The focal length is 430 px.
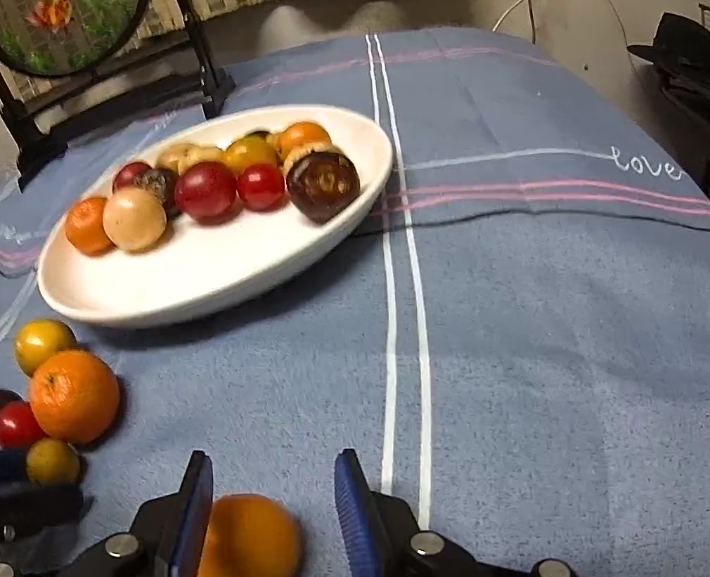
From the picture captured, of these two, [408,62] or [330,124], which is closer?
[330,124]

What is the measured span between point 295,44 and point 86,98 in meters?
0.708

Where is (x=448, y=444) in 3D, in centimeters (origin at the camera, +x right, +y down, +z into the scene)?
(3.4, 5.4, 14.4)

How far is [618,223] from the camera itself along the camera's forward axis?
0.214 meters

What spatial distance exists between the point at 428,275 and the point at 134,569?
0.181 m

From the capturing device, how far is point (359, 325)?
0.196m

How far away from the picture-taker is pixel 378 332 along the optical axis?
0.627 feet

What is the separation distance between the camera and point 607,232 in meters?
0.210

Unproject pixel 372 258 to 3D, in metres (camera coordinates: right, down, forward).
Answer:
(0.010, -0.016, 0.229)

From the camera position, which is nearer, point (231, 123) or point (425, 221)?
point (425, 221)

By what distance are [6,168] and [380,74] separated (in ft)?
5.400

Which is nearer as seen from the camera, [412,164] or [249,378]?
[249,378]

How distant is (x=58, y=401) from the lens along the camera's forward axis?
0.495ft

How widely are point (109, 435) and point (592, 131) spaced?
0.389m

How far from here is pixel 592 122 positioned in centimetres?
30.9

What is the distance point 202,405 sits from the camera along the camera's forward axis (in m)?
0.174

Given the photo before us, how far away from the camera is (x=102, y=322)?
186 mm

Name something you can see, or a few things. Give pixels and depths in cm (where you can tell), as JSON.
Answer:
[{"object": "black stand", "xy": [65, 1]}, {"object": "small orange fruit", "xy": [247, 554], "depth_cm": 10.4}]
